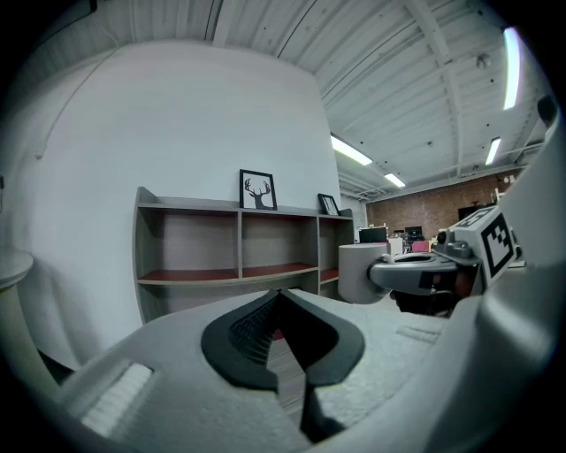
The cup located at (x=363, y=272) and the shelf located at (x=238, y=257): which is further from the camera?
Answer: The shelf
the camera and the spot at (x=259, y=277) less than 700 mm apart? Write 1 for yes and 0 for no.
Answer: 1
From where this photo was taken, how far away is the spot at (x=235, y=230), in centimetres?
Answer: 42.4 cm
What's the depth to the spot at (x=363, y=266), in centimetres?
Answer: 15.4 cm
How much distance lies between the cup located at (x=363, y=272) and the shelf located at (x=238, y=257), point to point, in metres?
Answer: 0.332 m
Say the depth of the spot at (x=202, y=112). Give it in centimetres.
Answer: 47.0 cm
